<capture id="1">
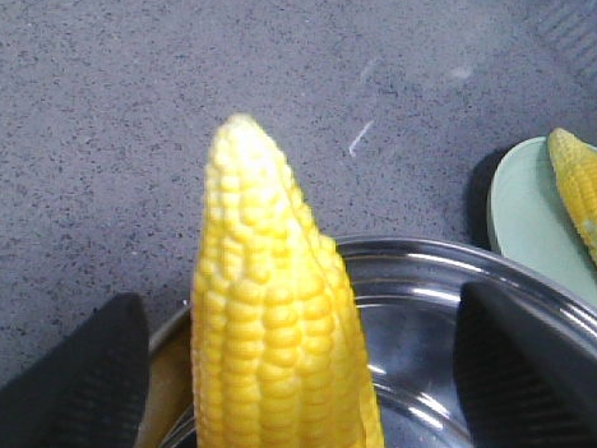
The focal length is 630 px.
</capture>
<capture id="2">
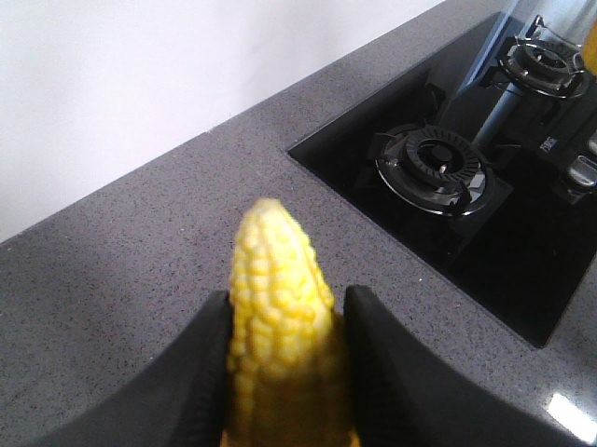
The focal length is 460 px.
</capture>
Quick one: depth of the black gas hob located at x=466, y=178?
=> 25.7 in
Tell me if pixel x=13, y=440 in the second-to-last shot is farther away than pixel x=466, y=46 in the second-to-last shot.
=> Nope
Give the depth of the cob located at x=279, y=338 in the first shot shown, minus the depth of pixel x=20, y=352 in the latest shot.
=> -12.1 in
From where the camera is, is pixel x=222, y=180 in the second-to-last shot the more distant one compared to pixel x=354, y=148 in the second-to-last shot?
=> Nope
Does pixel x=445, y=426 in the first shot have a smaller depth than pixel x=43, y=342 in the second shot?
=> Yep
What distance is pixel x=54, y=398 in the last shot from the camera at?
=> 16.9 in
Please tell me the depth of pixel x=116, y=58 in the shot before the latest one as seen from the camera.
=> 14.8 in
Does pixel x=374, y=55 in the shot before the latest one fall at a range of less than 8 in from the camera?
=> Nope
